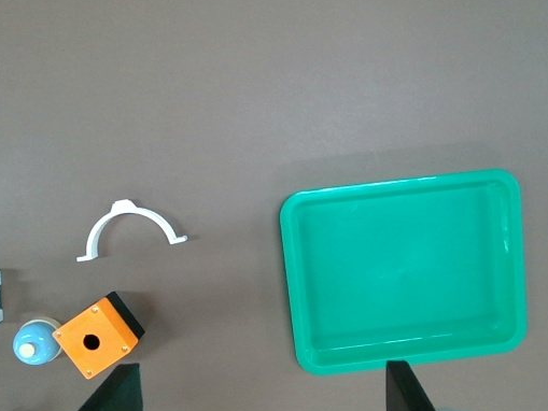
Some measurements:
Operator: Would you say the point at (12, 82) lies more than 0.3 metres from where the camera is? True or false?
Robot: True.
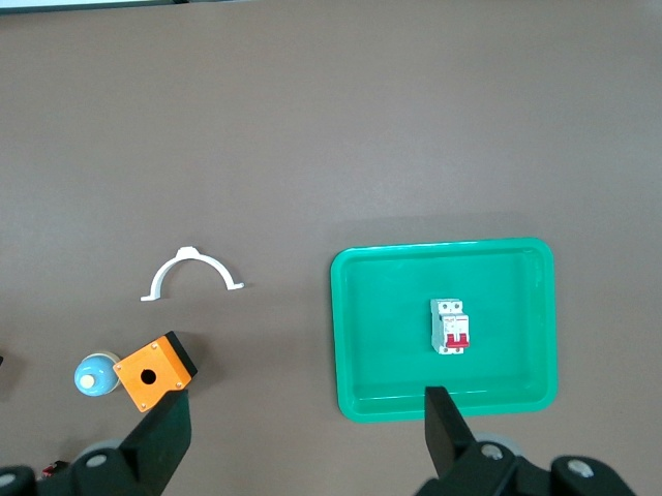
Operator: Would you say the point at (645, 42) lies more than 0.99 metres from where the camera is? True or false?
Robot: False.
